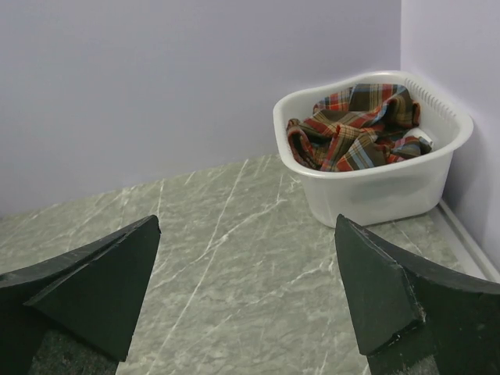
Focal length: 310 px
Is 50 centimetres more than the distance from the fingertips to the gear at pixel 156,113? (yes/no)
Not in this picture
Along the tool's pointing axis, how far past the tip is the basket at pixel 383,191, in cm? No need to be exact.
22 centimetres
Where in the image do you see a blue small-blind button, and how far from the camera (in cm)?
Blue small-blind button not found
